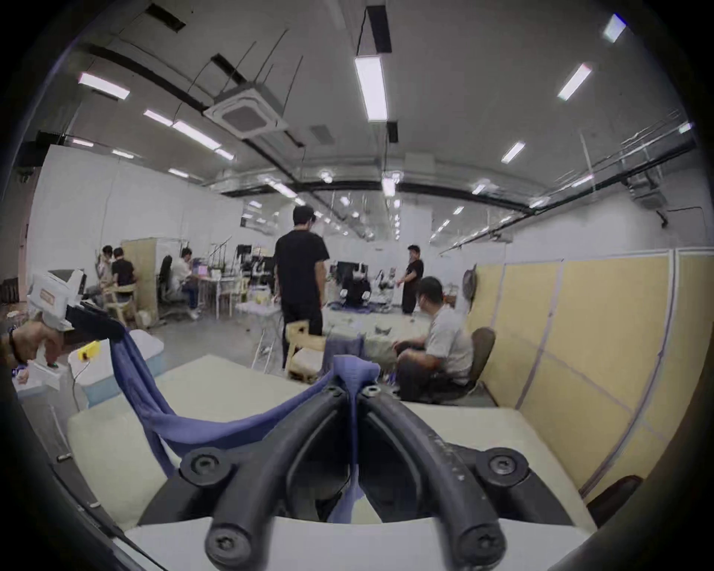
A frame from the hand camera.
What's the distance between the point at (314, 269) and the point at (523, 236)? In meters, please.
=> around 8.63 metres
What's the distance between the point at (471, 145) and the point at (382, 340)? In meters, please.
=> around 6.49 metres
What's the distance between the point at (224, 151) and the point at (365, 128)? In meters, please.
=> around 4.98 metres
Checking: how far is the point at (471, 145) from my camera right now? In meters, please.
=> around 4.90 metres
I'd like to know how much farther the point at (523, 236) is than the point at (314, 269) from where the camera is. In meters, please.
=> around 4.81 metres
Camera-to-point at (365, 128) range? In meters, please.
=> around 5.00 metres
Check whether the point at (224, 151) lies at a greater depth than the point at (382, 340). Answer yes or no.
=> yes
